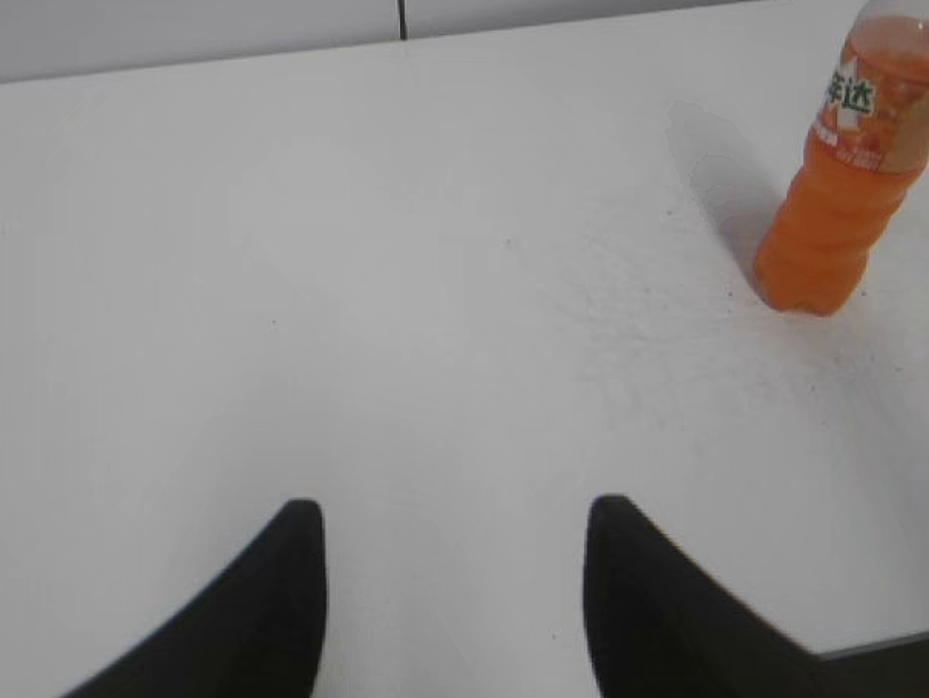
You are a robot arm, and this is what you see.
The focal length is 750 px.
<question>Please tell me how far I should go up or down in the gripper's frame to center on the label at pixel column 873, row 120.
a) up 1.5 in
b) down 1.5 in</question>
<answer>a</answer>
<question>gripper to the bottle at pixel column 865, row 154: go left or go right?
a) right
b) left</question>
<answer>a</answer>
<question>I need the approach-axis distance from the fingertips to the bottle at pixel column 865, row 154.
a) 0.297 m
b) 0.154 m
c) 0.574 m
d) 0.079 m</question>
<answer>a</answer>
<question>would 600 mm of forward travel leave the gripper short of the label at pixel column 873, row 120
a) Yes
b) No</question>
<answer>b</answer>
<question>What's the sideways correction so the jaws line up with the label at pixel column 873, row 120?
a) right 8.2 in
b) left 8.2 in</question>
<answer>a</answer>
